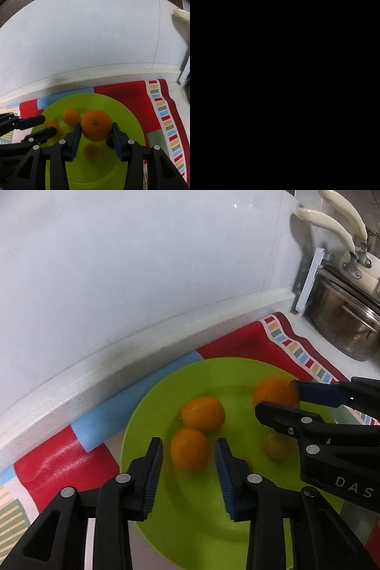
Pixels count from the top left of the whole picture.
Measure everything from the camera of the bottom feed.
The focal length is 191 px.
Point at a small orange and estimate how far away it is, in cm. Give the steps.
Position in the image: (190, 448)
Endpoints: (190, 427), (190, 472)
Size in pixels = 472 − 427 = 45 px
Real size ≈ 3.4 cm
Distance = focal length × real size / size in pixels = 191 × 3.4 / 45 = 14.4 cm
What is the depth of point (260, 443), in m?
0.167
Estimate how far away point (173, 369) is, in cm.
20.0
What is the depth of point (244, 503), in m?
0.068
